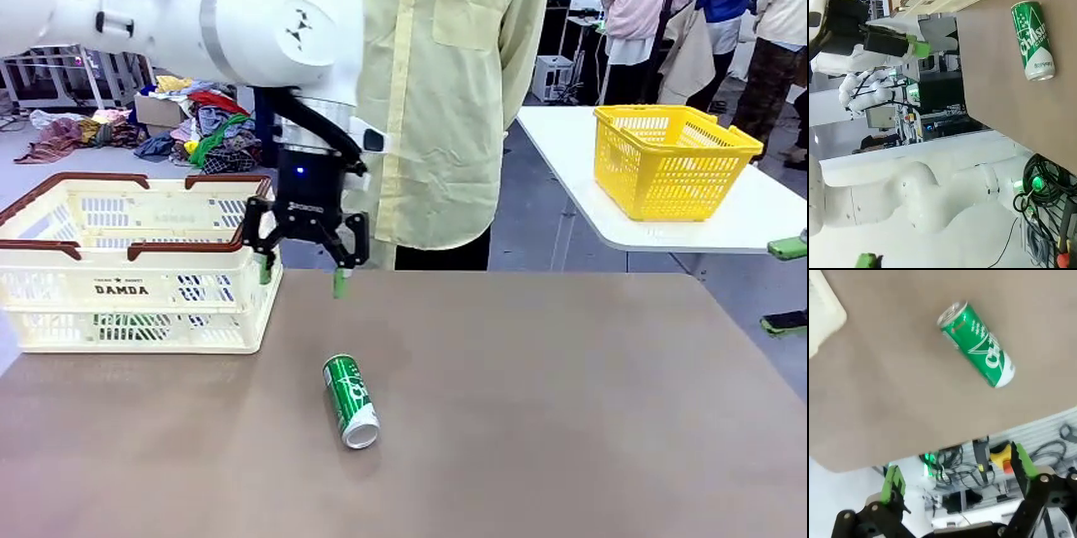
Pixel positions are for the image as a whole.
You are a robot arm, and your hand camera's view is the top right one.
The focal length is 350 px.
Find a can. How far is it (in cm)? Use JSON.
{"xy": [1033, 39], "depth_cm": 54.5}
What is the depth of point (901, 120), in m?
3.531
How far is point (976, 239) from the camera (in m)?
2.118
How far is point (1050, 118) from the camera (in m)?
0.628
